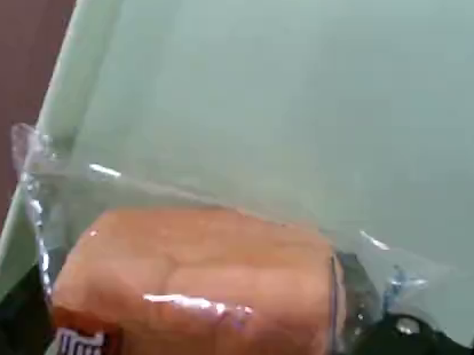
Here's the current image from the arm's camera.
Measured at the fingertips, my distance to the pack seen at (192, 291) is 52 millimeters.
